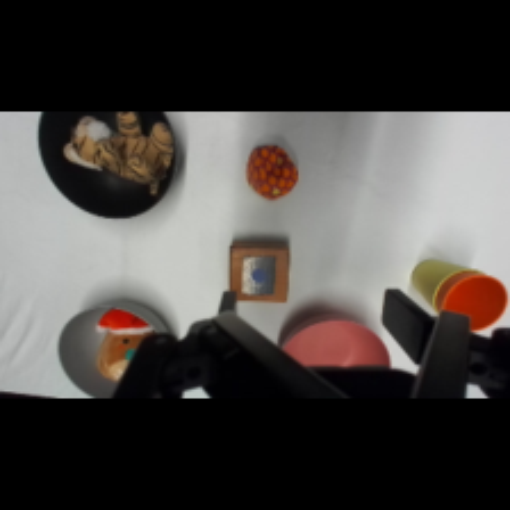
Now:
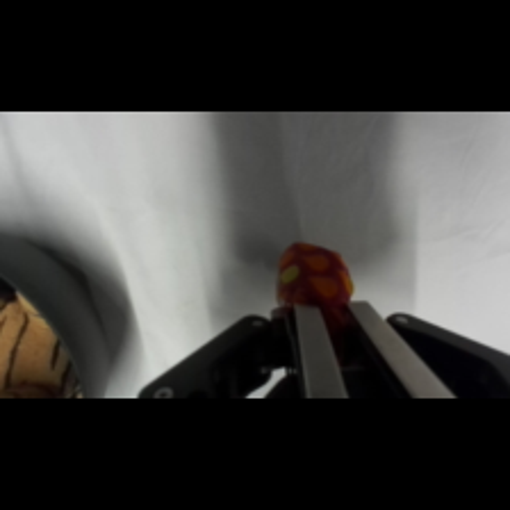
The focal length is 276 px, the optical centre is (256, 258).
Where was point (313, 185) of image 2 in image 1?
[278, 126]
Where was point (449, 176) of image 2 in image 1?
[331, 138]
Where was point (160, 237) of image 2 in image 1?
[209, 129]
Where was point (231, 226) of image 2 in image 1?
[240, 133]
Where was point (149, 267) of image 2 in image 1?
[200, 141]
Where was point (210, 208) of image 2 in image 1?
[234, 123]
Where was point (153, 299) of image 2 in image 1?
[197, 157]
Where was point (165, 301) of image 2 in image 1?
[202, 160]
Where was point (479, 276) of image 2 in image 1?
[335, 186]
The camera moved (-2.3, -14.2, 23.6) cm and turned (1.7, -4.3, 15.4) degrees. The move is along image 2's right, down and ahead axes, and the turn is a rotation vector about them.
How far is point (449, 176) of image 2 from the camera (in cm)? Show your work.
In image 1: (331, 138)
Lens distortion: small
With the camera's turn undone = (331, 138) rotated by (-1.7, 4.3, -15.4) degrees = (318, 127)
Disparity in x = 318 - 449 = -131 px
Pixels from centre = 318 - 256 = 62 px
Depth = (focal length * move right - pixels from centre * move ahead) / disparity = (276 * (-2.3) - 62 * 23.6) / (-131) = (-634.8 - 1463.2) / (-131) = -2098 / (-131) = 16.0 cm
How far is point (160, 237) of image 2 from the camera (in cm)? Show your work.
In image 1: (209, 129)
Lens distortion: small
With the camera's turn undone = (209, 129) rotated by (-1.7, 4.3, -15.4) degrees = (200, 154)
Disparity in y = 154 - 237 = -83 px
Pixels from centre = 154 - 258 = -104 px
Depth = (focal length * move down - pixels from centre * move ahead) / disparity = (276 * (-14.2) - (-104) * 23.6) / (-83) = (-3919.2 - (-2454.4)) / (-83) = -1464.8 / (-83) = 17.6 cm
